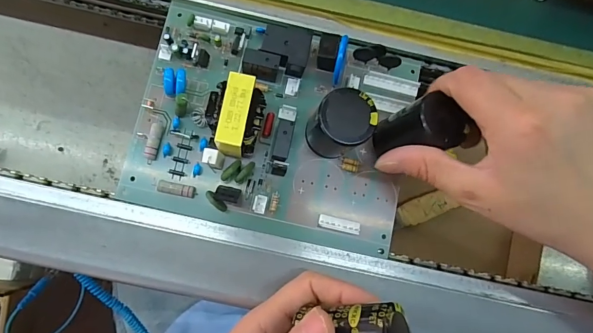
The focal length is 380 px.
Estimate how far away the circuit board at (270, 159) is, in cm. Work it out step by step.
Opposite edges: (133, 132), (398, 191)
Actual size ~ 17.2 cm
Size in the image = sqrt((398 - 133)**2 + (191 - 132)**2) = 271 px
Distance from the camera = focal length * actual size / size in the image = 380 * 17.2 / 271 = 24.1 cm
